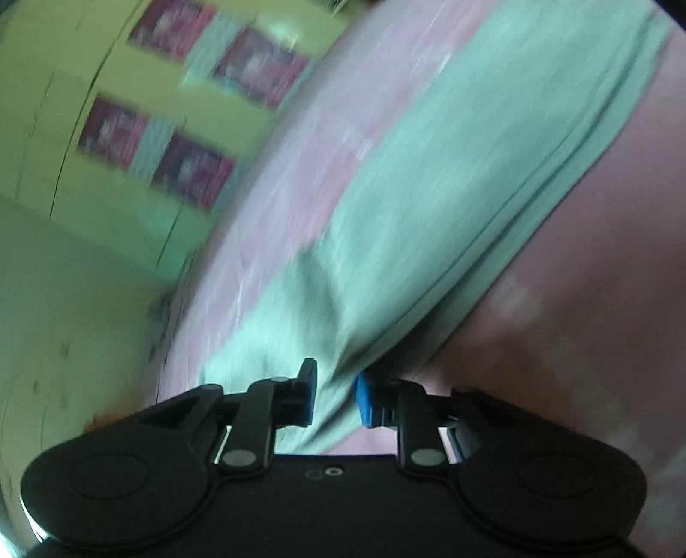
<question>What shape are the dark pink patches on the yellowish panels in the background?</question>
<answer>Rectangular</answer>
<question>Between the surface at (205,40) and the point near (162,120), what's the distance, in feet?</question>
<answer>Approximately 1.8 feet.</answer>
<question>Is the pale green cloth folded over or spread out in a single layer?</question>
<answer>The cloth is folded over.</answer>
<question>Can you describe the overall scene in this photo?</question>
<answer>A black two-fingered gripper reaches over a pink surface with a folded pale green cloth lying on it. Behind it are yellowish panels with dark pink rectangular patches, and the whole view is tilted and slightly blurry.</answer>
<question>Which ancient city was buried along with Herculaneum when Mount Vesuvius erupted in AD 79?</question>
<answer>Pompeii</answer>
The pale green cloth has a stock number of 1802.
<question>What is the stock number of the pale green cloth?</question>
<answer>Its stock number is 1802.</answer>
